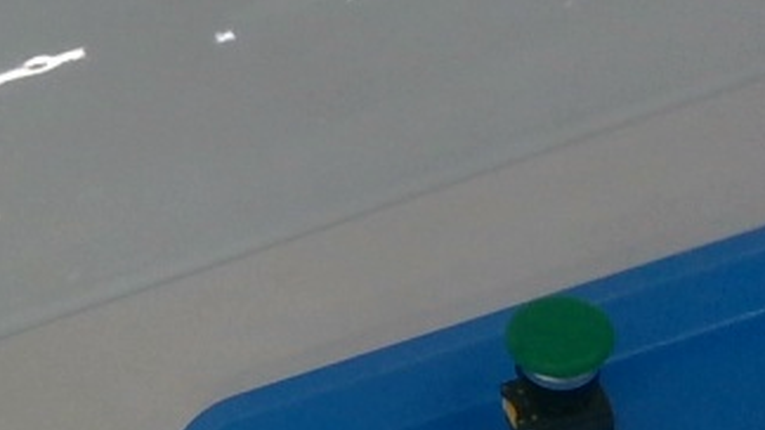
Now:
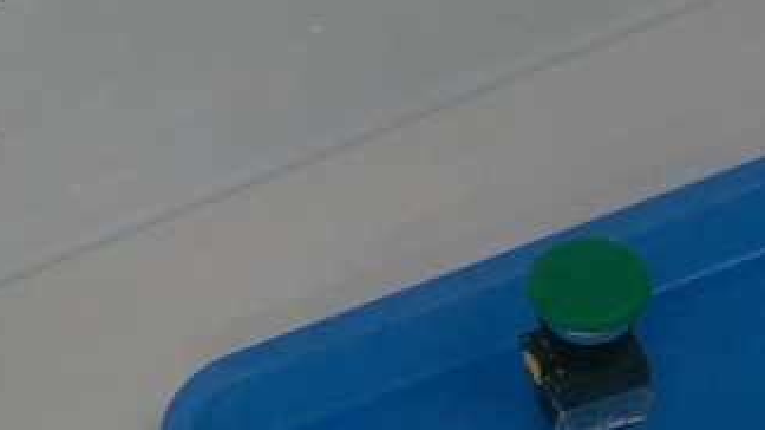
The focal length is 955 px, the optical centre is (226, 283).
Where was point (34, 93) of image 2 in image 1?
[65, 156]
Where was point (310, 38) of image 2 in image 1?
[319, 121]
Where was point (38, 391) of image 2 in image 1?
[54, 427]
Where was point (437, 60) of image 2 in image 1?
[433, 146]
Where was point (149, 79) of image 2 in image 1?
[171, 149]
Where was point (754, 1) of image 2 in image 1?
[720, 107]
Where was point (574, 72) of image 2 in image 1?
[557, 162]
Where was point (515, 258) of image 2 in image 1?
[497, 320]
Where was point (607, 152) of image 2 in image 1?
[585, 234]
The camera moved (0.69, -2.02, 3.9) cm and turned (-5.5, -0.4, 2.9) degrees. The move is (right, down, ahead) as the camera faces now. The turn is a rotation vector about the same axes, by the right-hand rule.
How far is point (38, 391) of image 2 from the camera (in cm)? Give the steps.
Same point in image 1: (54, 427)
Lens distortion: small
With the camera's turn undone = (54, 427) rotated by (5.5, 0.4, -2.9) degrees = (68, 342)
Shift in y = 342 - 391 = -49 px
Pixels from centre = 342 - 283 = 59 px
Depth = (focal length * move down - pixels from centre * move ahead) / shift = (955 * (-2.02) - 59 * 3.9) / (-49) = (-1929.1 - 230.1) / (-49) = -2159.2 / (-49) = 44.1 cm
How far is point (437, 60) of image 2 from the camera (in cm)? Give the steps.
Same point in image 1: (433, 146)
Lens distortion: small
With the camera's turn undone = (433, 146) rotated by (5.5, 0.4, -2.9) degrees = (434, 40)
Shift in y = 40 - 60 = -20 px
Pixels from centre = 40 - 283 = -243 px
Depth = (focal length * move down - pixels from centre * move ahead) / shift = (955 * (-2.02) - (-243) * 3.9) / (-20) = (-1929.1 - (-947.7)) / (-20) = -981.4 / (-20) = 49.1 cm
